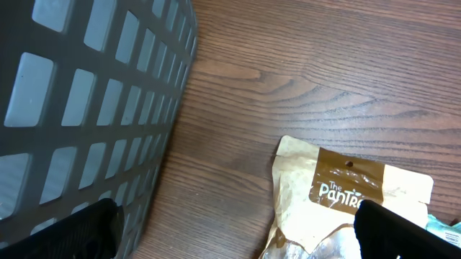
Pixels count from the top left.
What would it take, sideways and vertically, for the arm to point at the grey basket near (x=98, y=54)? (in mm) left 64, up 56
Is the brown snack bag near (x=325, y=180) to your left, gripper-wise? no
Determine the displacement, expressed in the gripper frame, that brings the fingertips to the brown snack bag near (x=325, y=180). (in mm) right 99, down 81, forward 124
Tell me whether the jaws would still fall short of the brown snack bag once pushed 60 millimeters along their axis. yes
